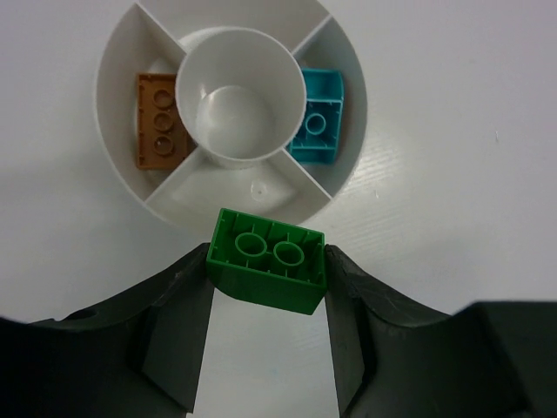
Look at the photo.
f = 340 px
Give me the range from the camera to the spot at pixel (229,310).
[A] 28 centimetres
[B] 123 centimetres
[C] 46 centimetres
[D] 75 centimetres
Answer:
[A]
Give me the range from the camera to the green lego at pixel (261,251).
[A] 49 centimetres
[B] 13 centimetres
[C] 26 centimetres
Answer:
[B]
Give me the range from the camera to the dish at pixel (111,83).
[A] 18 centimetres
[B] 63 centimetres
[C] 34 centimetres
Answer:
[A]
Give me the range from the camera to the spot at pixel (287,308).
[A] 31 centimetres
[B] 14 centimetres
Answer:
[B]
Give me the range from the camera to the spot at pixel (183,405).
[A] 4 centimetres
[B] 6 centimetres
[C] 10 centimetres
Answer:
[C]
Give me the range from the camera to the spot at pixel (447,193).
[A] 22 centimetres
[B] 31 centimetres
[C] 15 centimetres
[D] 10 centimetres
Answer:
[B]
